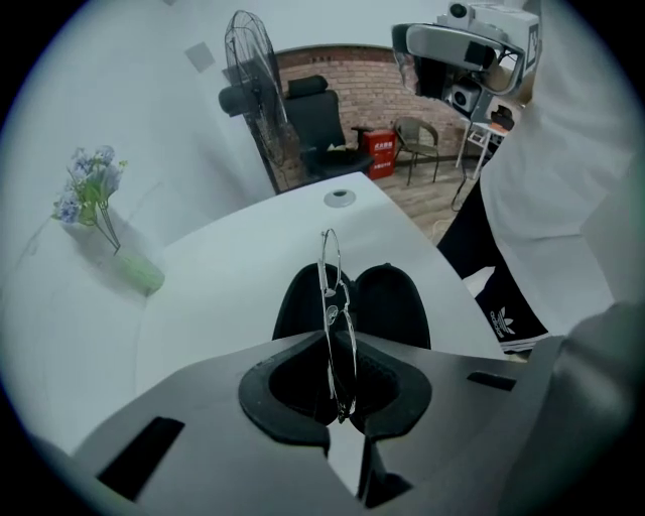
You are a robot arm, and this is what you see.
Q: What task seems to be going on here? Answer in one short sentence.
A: The gripper seems to be handling a pair of glasses over a table.
Q: Report the depth value at the white table at (x=232, y=272). Reply in plain English.
A: I'd estimate 0.238 m.
Q: I need to know which is nearer the camera, the black office chair at (x=320, y=122) or pixel (x=200, y=299). Reply in plain English.
A: Pixel (x=200, y=299) is closer.
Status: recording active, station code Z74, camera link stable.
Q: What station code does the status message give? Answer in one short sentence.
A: The station code is Z74.
Q: What depth does the camera see pixel (x=384, y=146) at? Reply in plain English.
A: I'd say 1.368 m.
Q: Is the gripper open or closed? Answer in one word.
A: Closed
Q: What is the depth value of pixel (x=188, y=267)? Reply in plain English.
A: Pixel (x=188, y=267) sits about 0.264 m away.
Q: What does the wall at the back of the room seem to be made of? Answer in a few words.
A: Reddish-brown bricks
